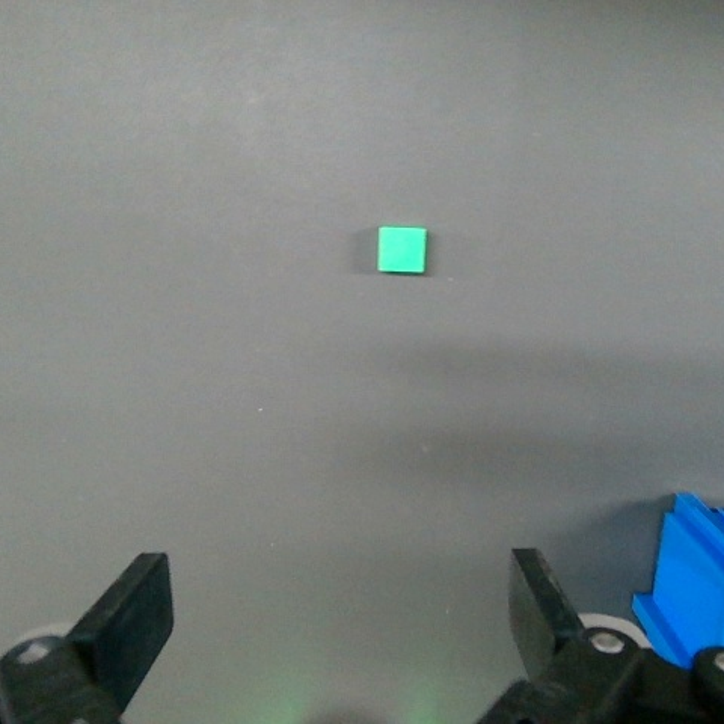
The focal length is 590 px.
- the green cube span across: 38 millimeters
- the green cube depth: 479 millimeters
